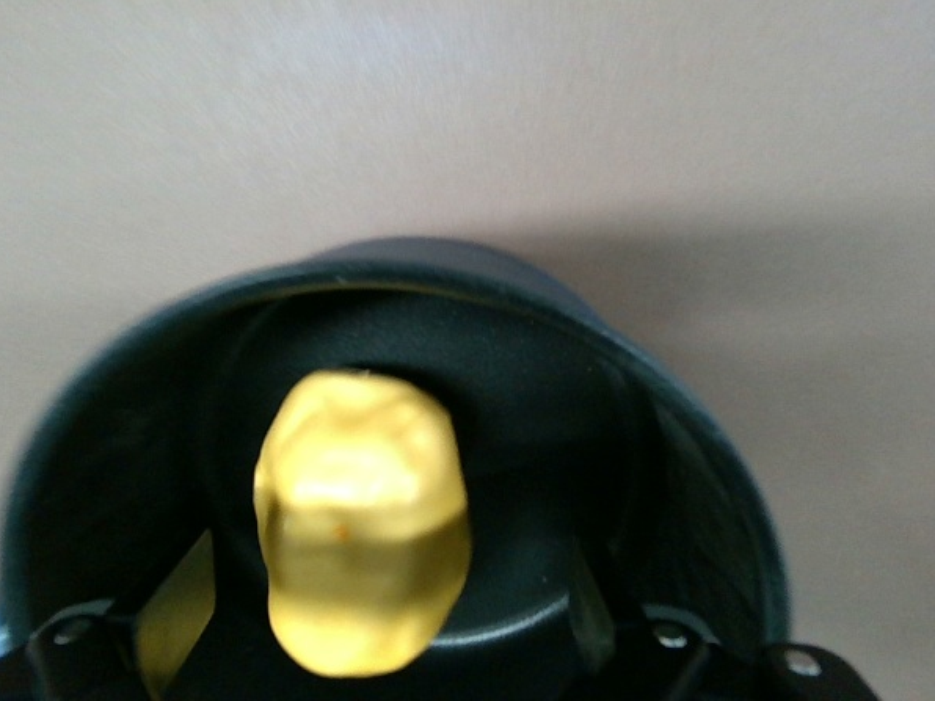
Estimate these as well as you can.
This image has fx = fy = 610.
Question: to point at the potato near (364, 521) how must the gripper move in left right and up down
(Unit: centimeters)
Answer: Left: 0.7 cm, up: 1.2 cm.

